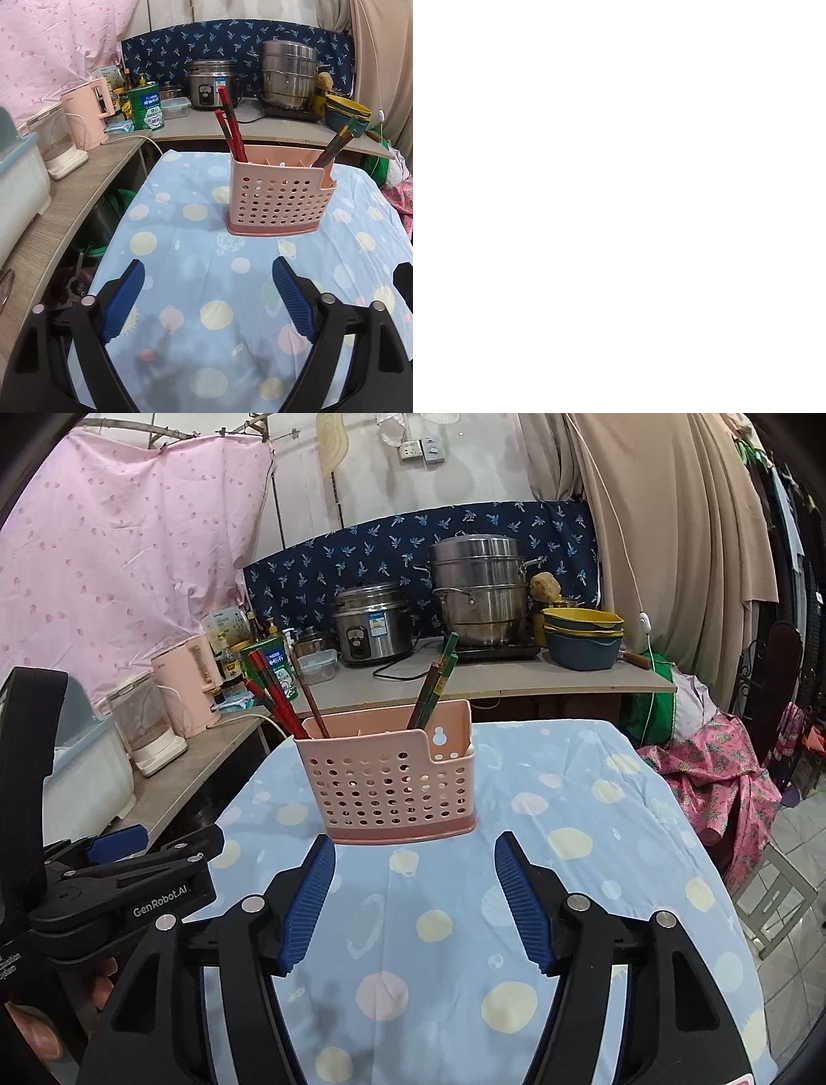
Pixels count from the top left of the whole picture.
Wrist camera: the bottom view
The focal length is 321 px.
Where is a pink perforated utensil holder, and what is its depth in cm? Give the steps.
Location: (395, 775)
Endpoints: (311, 783), (473, 767)
Size in the image = sqrt((473 - 311)**2 + (783 - 767)**2) = 163 px
Real size ~ 17.7 cm
Distance = focal length * real size / size in the image = 321 * 17.7 / 163 = 34.9 cm
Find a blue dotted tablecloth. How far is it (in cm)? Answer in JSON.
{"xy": [594, 827], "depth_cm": 34.0}
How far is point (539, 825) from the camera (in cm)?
36.0
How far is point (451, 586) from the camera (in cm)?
77.3
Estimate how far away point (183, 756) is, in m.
0.596
